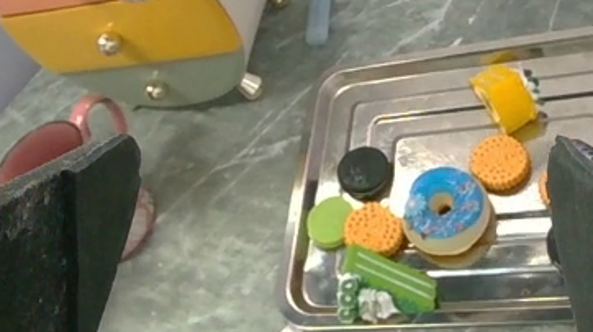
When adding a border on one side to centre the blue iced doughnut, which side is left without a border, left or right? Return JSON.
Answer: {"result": "left"}
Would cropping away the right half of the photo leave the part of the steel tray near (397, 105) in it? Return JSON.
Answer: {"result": "no"}
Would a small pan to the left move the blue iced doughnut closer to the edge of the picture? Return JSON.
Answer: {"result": "yes"}
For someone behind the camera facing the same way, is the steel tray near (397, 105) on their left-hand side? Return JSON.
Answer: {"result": "no"}
